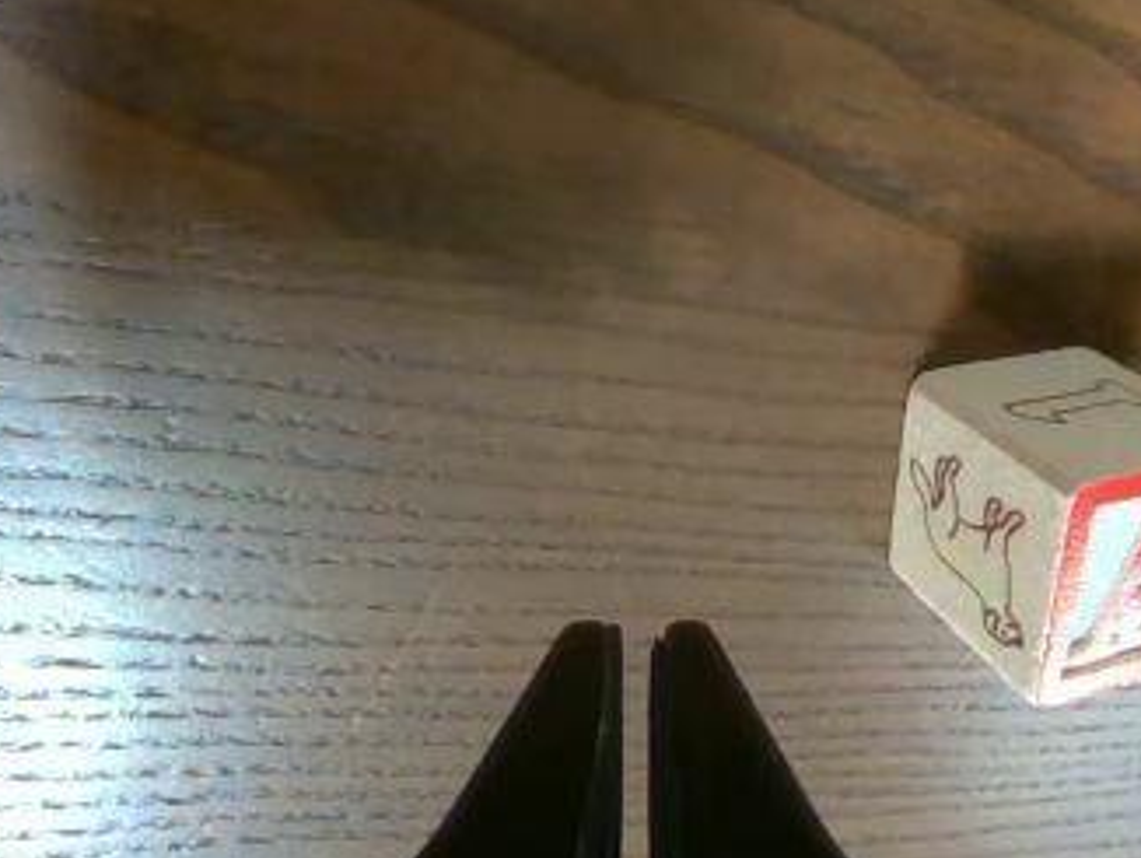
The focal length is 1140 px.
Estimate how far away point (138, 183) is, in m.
0.104
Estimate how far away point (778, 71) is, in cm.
12.5
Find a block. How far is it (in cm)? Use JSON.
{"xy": [1076, 502], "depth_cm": 12.1}
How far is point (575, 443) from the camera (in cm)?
13.1
